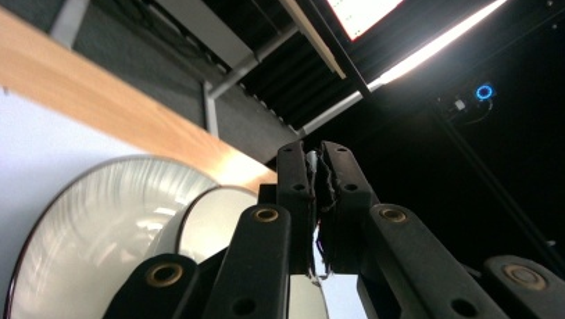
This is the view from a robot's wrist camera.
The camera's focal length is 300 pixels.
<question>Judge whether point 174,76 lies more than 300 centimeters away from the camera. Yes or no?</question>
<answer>no</answer>
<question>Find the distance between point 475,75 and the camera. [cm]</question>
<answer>126 centimeters</answer>
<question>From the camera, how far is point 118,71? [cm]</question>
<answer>128 centimeters</answer>
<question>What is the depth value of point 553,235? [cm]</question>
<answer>100 centimeters</answer>
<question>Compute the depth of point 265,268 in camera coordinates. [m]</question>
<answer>0.05 meters</answer>
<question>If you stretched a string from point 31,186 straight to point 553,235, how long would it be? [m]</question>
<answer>1.36 meters</answer>
